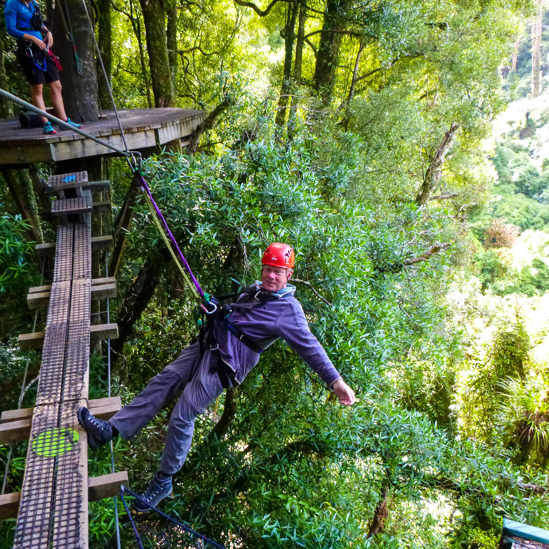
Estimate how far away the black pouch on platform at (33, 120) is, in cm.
436.7
